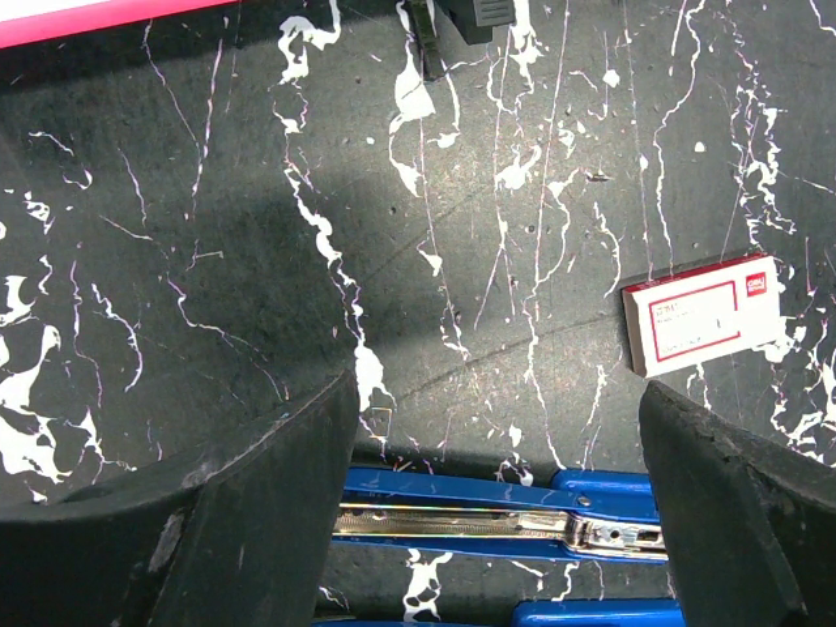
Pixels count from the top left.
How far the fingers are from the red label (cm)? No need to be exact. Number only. 15
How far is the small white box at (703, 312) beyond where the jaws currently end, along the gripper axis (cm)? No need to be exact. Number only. 8
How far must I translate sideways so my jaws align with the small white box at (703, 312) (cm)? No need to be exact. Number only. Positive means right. 9
